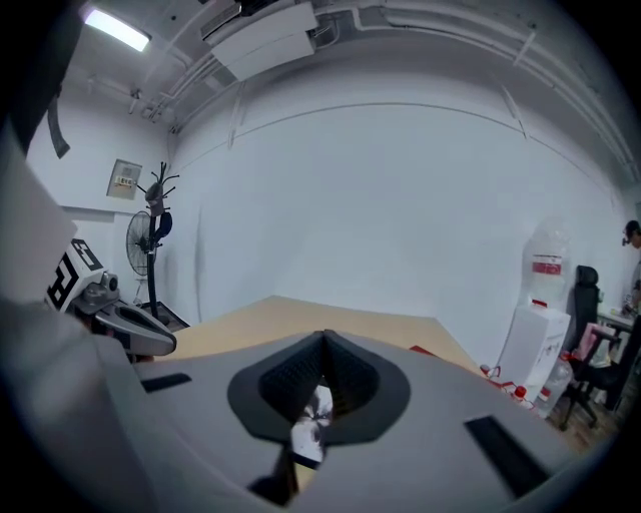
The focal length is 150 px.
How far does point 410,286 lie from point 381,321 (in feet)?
0.836

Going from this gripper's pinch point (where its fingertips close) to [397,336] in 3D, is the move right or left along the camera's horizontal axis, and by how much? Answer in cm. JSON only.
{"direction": "right", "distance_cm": 31.0}

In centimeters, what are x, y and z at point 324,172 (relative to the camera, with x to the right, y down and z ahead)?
(0.7, -54.3, 89.6)

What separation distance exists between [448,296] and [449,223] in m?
0.398

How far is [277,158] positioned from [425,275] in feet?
4.139

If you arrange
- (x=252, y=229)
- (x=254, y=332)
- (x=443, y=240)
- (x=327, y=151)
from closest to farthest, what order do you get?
(x=254, y=332), (x=443, y=240), (x=327, y=151), (x=252, y=229)

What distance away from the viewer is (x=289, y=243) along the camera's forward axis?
0.975 m

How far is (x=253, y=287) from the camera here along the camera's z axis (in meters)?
1.077

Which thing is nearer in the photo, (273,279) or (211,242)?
(273,279)

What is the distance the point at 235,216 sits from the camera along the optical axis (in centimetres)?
113.6

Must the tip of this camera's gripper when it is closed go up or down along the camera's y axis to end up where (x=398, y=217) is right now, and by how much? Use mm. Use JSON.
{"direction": "up", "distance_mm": 271}

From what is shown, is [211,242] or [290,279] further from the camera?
[211,242]

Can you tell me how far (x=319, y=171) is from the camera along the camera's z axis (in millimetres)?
903

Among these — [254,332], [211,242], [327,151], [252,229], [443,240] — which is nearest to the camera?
[254,332]

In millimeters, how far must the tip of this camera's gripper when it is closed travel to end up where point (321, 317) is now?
656

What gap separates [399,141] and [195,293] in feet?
7.445

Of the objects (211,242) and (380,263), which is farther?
(211,242)

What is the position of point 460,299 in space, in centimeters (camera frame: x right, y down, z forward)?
(76.8, 23.3, 66.0)

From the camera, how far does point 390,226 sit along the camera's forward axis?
0.785 meters

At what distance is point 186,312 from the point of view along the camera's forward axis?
147.0cm

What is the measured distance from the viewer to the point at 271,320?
0.637 metres

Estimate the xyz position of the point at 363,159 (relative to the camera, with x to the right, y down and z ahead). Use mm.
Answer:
(246, -600, 819)

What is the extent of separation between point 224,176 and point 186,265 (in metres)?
1.104

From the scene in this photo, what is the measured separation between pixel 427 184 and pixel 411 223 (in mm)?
256

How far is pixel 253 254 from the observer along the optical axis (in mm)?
1072

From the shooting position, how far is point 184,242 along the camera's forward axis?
1436 millimetres

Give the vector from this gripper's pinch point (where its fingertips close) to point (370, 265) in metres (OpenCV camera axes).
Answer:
(0.269, -0.011, 0.714)
